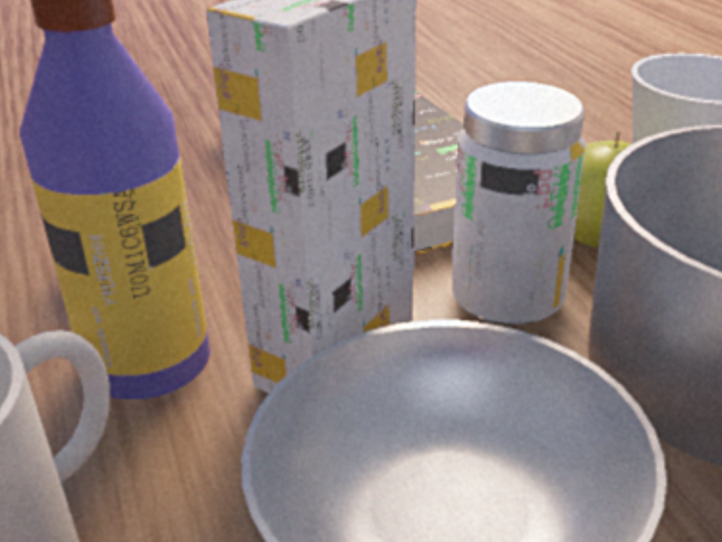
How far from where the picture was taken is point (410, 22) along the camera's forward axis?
0.367m

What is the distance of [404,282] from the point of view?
0.436 metres

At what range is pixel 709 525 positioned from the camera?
336mm

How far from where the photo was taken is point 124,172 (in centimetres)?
35.3

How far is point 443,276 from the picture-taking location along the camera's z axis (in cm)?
49.7

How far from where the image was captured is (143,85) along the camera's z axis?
14.13 inches

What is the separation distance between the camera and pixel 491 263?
1.414ft

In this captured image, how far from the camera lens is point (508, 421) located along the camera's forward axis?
14.87 inches
